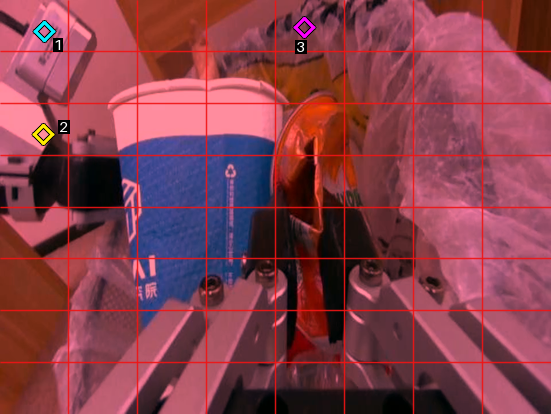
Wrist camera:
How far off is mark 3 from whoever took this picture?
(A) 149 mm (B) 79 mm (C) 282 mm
A

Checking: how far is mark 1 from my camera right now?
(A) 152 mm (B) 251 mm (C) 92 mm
A

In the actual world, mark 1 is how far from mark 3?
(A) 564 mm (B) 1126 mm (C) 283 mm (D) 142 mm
D

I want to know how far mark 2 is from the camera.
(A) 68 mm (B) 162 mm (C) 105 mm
B

